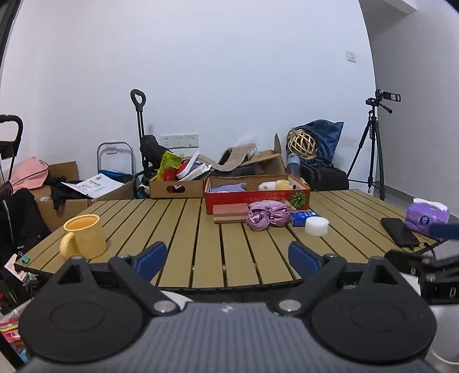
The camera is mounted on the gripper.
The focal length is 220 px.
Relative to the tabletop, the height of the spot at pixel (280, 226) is 0.0 cm.
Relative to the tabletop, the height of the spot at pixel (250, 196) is 5.5 cm.
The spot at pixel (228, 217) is 1.8 cm above the tabletop.
